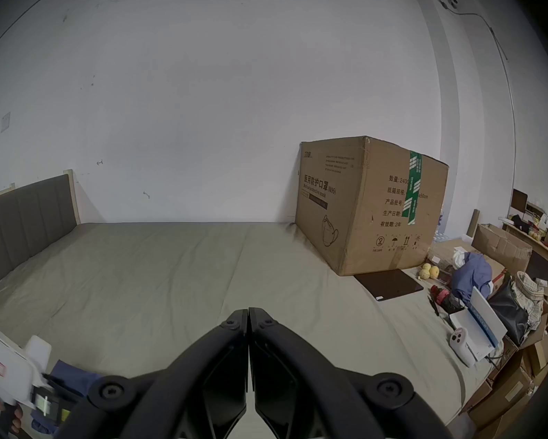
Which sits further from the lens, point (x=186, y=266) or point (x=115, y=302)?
point (x=186, y=266)
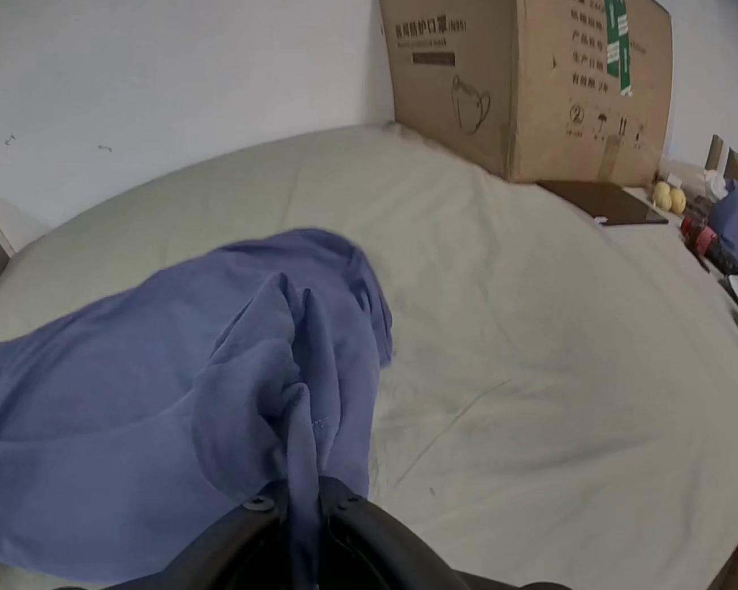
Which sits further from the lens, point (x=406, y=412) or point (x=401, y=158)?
point (x=401, y=158)
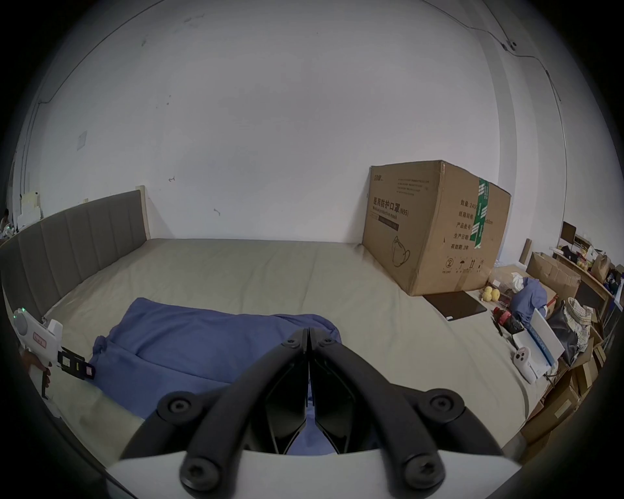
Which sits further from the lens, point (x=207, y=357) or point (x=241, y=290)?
point (x=241, y=290)
